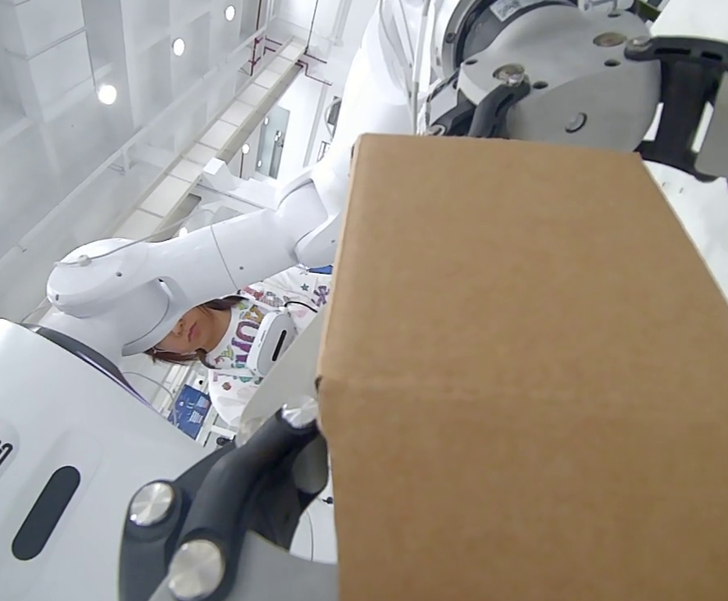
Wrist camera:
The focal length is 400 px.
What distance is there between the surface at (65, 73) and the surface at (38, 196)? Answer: It's about 1.35 m.
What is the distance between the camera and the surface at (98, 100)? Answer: Looks like 4.34 m.
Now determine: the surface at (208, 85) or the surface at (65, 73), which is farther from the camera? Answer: The surface at (208, 85), I'd say.
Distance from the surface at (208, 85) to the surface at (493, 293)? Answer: 7.08 m
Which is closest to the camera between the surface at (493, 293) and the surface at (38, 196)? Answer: The surface at (493, 293) is nearer.
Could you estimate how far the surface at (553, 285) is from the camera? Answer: The surface at (553, 285) sits about 0.07 m away.
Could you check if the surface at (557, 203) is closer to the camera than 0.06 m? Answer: No
